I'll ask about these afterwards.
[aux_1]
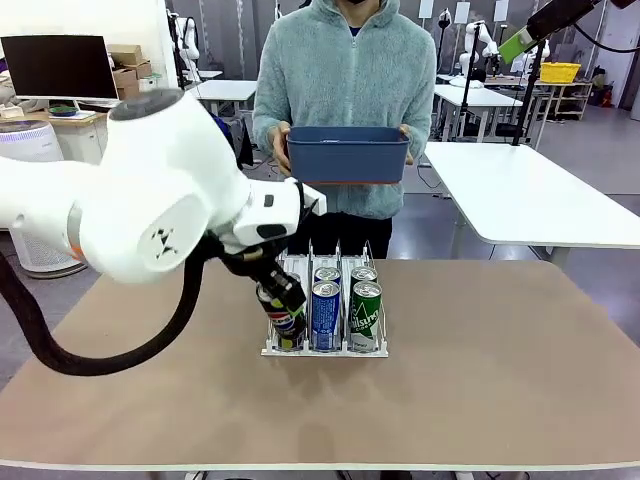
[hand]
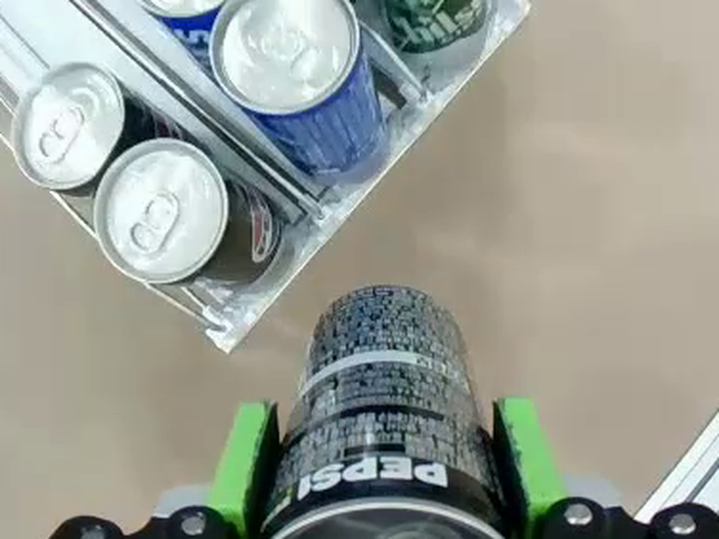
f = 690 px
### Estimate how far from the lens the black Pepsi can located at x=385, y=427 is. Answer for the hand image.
From where the picture was taken, the black Pepsi can located at x=385, y=427 is about 12.2 cm away.

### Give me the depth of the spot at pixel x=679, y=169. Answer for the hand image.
The spot at pixel x=679, y=169 appears at a camera distance of 34.3 cm.

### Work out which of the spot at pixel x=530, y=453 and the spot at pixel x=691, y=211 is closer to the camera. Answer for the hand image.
Out of the spot at pixel x=530, y=453 and the spot at pixel x=691, y=211, closest to the camera is the spot at pixel x=530, y=453.

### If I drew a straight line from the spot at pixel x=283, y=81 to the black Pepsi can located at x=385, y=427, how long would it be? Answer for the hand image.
The segment joining the spot at pixel x=283, y=81 and the black Pepsi can located at x=385, y=427 has a length of 13.8 cm.

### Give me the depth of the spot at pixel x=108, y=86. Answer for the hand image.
The spot at pixel x=108, y=86 appears at a camera distance of 24.5 cm.

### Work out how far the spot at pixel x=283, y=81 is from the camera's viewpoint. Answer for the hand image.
The range from the camera to the spot at pixel x=283, y=81 is 22.2 cm.

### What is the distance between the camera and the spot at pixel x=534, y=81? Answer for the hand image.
The distance between the lens and the spot at pixel x=534, y=81 is 35.4 cm.

